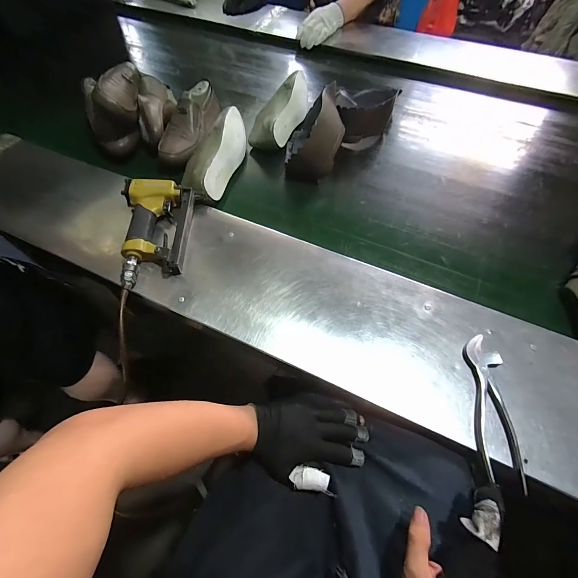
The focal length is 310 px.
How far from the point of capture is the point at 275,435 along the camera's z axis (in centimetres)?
42.0

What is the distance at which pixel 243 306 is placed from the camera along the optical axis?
50.1cm

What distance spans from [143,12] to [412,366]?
175.1 cm

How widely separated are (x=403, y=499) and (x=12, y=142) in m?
1.085

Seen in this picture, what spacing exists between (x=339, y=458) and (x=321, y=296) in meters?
0.233

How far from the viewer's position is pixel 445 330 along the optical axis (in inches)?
18.61

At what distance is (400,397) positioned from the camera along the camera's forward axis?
0.433 meters

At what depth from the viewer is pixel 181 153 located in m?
0.689

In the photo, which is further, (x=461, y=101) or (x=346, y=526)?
(x=461, y=101)

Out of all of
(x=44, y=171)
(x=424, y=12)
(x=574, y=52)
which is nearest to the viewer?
(x=44, y=171)

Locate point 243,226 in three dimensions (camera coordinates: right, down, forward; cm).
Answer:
(-8.7, -12.0, 58.8)

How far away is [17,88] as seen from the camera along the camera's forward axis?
1.125 m

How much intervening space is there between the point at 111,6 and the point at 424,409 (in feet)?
6.208

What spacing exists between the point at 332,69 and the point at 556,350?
3.513 ft

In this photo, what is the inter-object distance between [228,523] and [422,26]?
2376mm

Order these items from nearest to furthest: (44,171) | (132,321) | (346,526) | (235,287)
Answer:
(346,526) → (235,287) → (44,171) → (132,321)

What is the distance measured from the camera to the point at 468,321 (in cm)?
48.0

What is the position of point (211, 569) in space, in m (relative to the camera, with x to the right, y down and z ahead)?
(-0.096, 0.349, 0.384)

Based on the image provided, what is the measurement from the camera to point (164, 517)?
77.9cm

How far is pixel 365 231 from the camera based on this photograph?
62.3cm

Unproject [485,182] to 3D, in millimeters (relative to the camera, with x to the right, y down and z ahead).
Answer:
(444, -241, 700)

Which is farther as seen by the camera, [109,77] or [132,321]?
[132,321]

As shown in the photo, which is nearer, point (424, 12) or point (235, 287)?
point (235, 287)
